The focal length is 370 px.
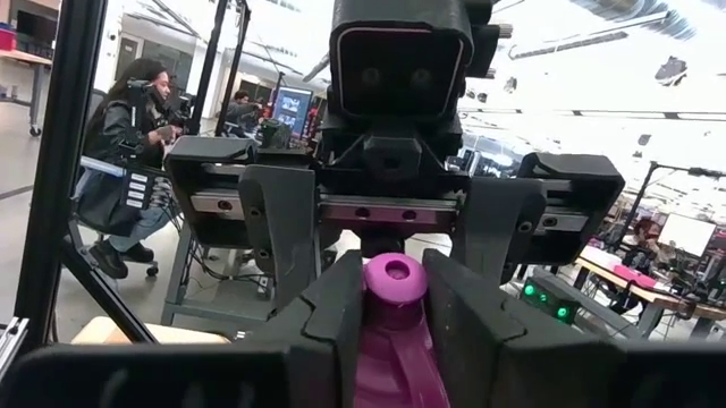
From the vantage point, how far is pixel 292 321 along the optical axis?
0.212ft

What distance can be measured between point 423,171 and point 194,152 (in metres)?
0.098

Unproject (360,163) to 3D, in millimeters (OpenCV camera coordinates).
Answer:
(0, -16, 161)

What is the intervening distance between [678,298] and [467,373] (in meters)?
3.534

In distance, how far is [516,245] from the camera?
149 millimetres

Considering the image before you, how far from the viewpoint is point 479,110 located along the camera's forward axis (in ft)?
17.873

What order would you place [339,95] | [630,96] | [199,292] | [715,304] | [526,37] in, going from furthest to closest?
[526,37] > [630,96] > [715,304] > [199,292] > [339,95]

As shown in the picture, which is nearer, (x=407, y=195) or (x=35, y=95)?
(x=407, y=195)

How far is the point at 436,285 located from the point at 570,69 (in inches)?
221.17

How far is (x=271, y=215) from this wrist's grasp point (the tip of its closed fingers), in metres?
0.057

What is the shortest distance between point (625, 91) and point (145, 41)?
18.721 feet

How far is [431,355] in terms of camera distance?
3.79 inches

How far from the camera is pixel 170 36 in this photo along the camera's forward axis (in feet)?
14.180

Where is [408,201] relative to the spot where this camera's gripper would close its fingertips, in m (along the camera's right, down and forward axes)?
(0.010, -0.019, 0.050)

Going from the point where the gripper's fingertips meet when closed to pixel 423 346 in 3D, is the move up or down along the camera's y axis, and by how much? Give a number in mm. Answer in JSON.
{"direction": "down", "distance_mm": 19}

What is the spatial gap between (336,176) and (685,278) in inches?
145.07

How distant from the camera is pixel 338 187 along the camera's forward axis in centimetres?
16.0

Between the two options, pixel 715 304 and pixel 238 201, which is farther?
pixel 715 304

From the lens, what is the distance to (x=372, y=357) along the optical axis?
0.321 feet

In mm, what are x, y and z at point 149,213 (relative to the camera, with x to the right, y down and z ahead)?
(-1137, 66, 1976)

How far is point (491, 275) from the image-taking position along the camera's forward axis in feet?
0.406

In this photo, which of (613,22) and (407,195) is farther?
(613,22)

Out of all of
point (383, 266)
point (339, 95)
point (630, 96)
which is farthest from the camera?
point (630, 96)

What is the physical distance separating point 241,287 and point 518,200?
8.536 ft

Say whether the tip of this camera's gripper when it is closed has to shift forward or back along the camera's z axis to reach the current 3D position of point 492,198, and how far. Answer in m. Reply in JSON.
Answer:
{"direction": "forward", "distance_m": 0.031}

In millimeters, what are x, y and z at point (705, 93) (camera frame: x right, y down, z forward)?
(3580, -1119, 3799)

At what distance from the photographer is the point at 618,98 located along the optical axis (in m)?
4.428
